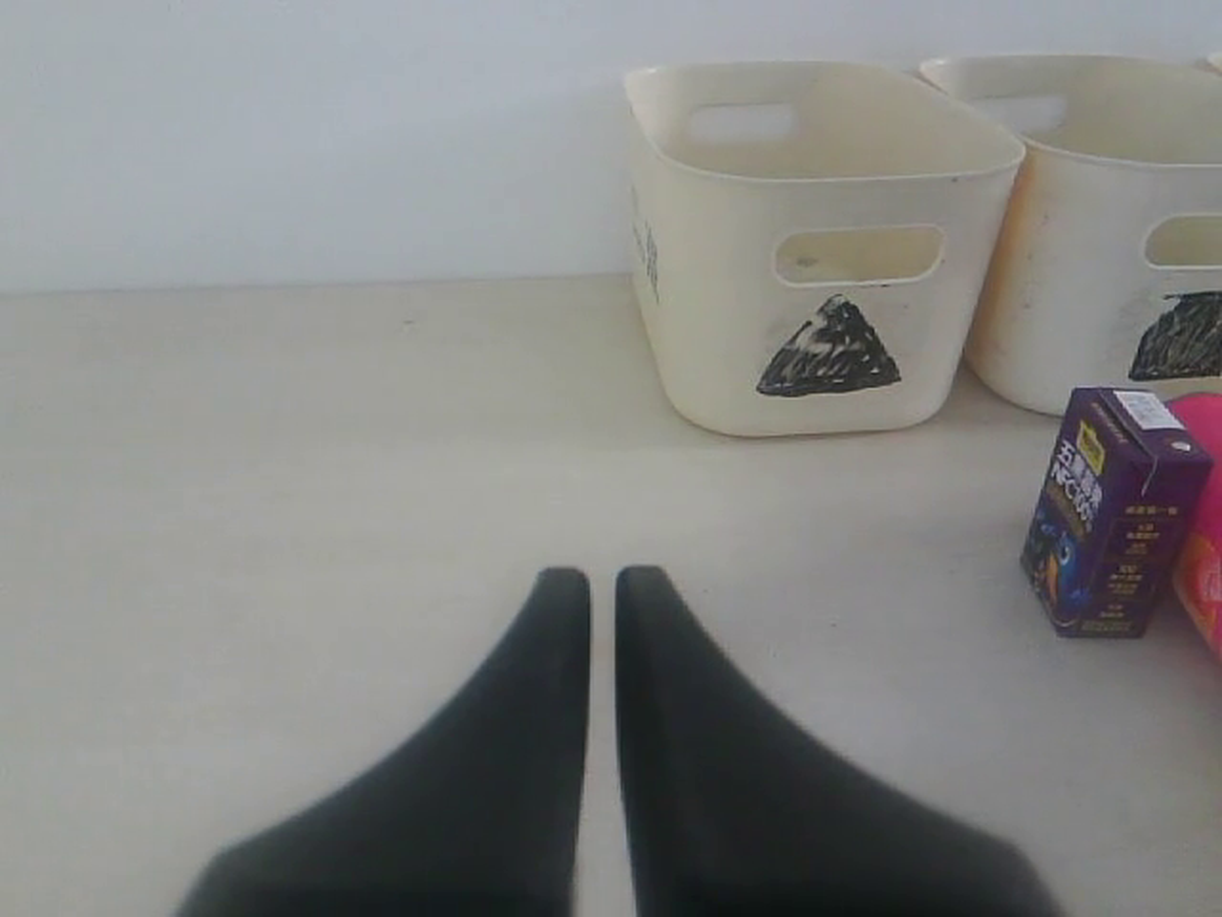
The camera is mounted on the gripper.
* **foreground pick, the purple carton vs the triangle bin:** the purple carton
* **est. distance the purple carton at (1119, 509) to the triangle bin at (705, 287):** 8.0 inches
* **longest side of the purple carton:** 3.9 inches
